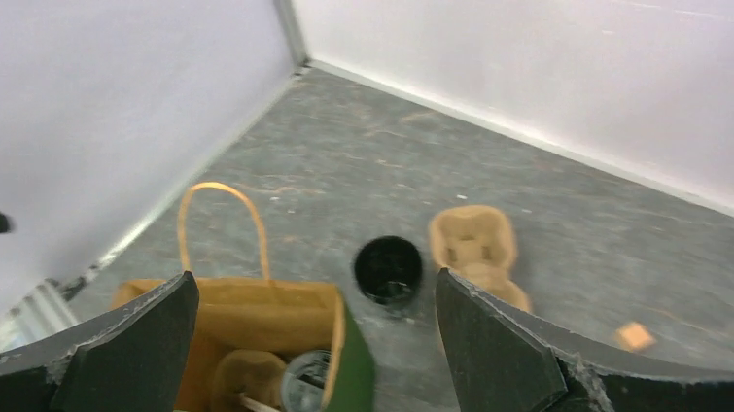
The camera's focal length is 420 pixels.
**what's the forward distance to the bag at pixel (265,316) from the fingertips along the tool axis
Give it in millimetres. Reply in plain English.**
Measured along the approach axis, the fingertips are short of the bag at pixel (265,316) by 125 mm.

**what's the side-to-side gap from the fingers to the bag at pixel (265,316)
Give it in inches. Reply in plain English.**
The left/right gap between the gripper fingers and the bag at pixel (265,316) measures 2.1 in to the left.

